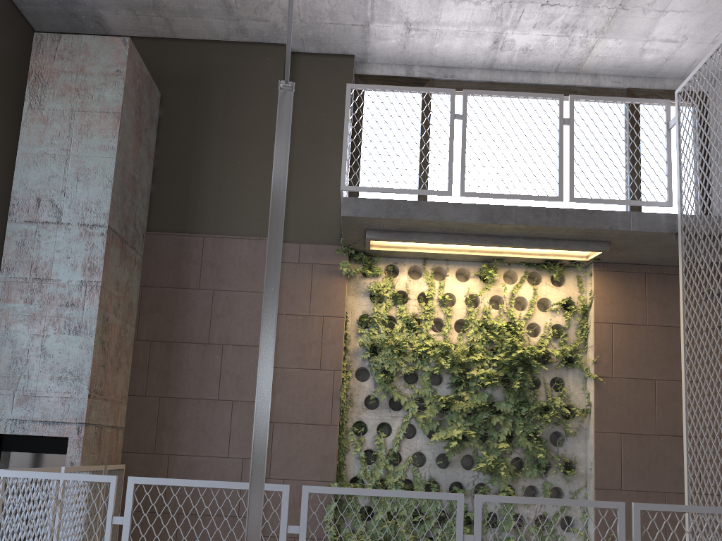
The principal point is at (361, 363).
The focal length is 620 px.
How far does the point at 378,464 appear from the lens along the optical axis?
5676mm

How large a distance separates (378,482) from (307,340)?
4.75ft

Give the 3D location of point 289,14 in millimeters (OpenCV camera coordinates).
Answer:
(-270, -1320, 2336)

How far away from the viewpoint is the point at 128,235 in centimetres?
533

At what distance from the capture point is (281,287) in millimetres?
5780

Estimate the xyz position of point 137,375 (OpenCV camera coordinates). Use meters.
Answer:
(-2.00, 0.11, 5.53)

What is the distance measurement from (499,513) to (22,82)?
6025mm

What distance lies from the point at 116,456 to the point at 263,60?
3.97 m

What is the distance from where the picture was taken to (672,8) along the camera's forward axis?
17.4 feet

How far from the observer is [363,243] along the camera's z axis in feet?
18.4

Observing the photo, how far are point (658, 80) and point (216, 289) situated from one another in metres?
4.88

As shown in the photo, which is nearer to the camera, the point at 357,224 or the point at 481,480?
the point at 357,224

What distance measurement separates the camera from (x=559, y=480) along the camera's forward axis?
18.6 feet

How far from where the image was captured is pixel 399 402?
5954 mm

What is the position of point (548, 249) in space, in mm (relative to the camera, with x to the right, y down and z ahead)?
(1602, -977, 5270)

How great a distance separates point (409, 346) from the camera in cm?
584

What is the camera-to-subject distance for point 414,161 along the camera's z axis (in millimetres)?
6136

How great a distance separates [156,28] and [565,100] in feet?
13.4

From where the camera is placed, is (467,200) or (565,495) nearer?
(565,495)

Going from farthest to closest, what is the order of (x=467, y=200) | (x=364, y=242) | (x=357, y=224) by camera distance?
(x=467, y=200) → (x=364, y=242) → (x=357, y=224)

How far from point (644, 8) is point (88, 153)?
486cm

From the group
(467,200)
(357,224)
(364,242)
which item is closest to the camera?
(357,224)
